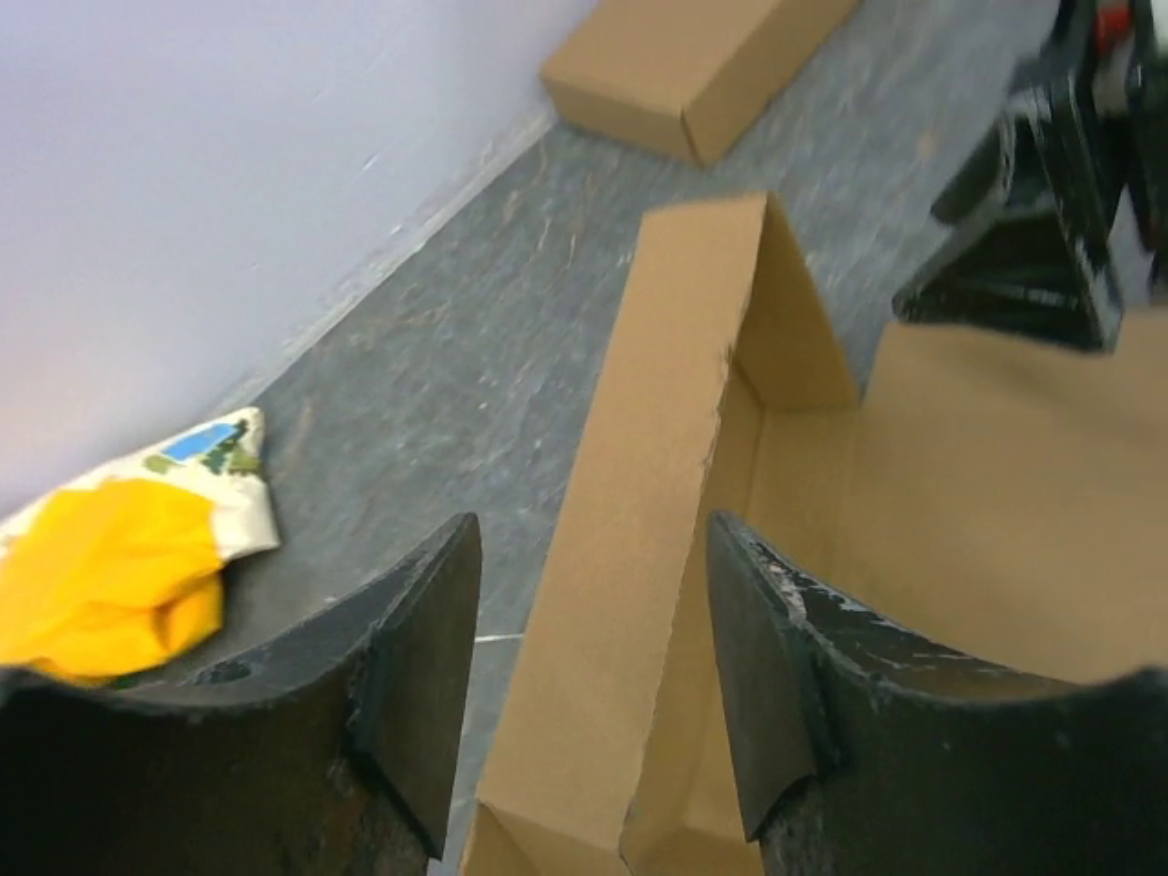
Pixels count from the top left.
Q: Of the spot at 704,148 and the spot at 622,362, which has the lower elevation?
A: spot at 704,148
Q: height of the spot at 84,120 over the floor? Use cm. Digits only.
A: 25.2
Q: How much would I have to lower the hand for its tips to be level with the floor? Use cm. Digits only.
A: 28.2
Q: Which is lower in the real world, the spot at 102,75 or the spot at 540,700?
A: spot at 540,700
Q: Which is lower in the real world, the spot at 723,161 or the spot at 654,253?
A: spot at 723,161
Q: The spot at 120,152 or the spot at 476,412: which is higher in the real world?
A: spot at 120,152
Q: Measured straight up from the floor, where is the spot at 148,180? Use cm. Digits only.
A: 19.7
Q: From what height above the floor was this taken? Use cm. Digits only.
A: 40.9
